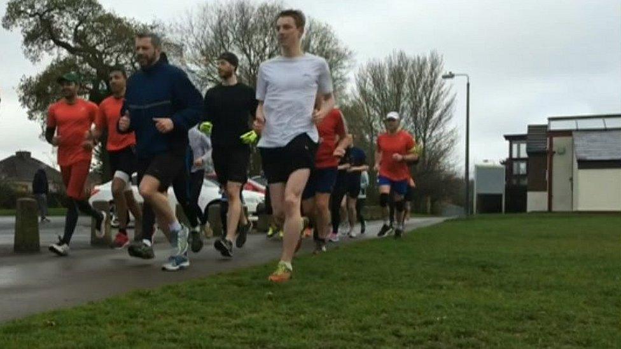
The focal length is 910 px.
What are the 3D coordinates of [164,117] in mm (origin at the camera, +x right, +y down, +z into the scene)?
(-1299, -504, 8062)

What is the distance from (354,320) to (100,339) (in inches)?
56.9

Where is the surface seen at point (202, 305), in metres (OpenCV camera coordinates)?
(-0.68, 0.82, 5.70)

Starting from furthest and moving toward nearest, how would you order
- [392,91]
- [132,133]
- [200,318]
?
[392,91] → [132,133] → [200,318]

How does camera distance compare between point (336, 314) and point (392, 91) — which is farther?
point (392, 91)

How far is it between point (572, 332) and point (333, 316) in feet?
4.44

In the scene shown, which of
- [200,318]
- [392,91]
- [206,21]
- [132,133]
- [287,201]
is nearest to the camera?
[200,318]

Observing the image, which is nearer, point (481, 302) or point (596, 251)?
point (481, 302)

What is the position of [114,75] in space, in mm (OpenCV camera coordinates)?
(-2215, -1124, 10258)

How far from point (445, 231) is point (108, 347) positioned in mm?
13394

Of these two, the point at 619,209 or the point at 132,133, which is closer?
the point at 132,133

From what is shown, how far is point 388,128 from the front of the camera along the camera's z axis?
1368cm

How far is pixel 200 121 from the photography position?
8.48m

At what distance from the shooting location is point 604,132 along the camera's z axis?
197 ft

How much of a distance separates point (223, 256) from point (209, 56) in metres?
39.2

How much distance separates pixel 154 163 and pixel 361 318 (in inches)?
134

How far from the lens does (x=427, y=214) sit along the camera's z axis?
69.2 meters

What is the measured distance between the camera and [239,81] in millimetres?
9969

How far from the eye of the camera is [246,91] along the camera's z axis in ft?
31.0

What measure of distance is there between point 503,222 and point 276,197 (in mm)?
19860

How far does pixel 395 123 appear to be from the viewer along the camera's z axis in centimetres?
1368

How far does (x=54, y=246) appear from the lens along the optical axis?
32.6 ft

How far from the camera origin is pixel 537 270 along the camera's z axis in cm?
802
